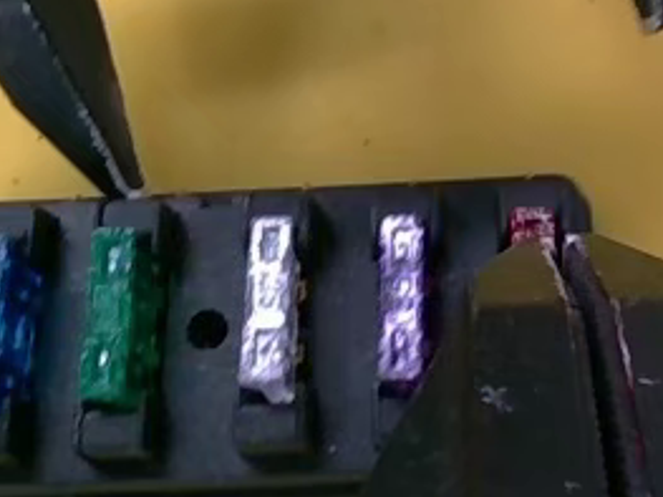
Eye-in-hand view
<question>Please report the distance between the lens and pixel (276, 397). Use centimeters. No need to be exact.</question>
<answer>Around 11 cm</answer>
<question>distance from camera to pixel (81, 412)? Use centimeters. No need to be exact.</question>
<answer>Around 11 cm</answer>
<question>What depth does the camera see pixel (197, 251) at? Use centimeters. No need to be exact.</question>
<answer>Around 12 cm</answer>
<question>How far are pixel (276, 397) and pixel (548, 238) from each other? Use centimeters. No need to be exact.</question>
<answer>Around 3 cm</answer>
